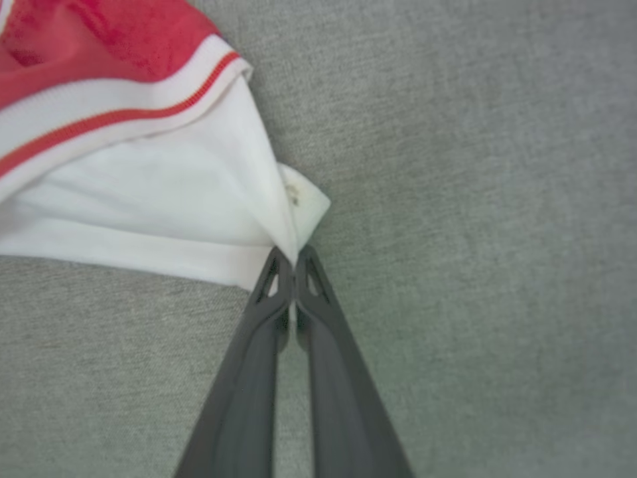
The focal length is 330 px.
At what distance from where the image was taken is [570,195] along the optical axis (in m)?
0.113

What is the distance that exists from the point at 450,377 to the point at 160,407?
110 millimetres

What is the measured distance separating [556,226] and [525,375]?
0.053 m

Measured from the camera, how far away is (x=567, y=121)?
0.110 meters

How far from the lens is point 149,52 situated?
10.2 cm

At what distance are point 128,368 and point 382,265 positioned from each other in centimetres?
10.4

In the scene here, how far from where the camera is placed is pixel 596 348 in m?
0.118

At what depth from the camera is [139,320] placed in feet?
0.381

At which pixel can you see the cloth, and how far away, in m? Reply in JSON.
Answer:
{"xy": [129, 180], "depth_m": 0.100}

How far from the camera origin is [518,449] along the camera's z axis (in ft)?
0.405

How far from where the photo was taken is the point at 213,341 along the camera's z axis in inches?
4.62

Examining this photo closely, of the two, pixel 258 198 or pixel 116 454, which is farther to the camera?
pixel 116 454

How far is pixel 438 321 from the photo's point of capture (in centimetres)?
11.8

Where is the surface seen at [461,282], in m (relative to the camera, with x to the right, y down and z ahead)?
(0.049, 0.015, 0.116)

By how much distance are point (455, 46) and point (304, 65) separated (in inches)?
1.97

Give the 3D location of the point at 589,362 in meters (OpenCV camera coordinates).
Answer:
(0.095, 0.043, 0.118)
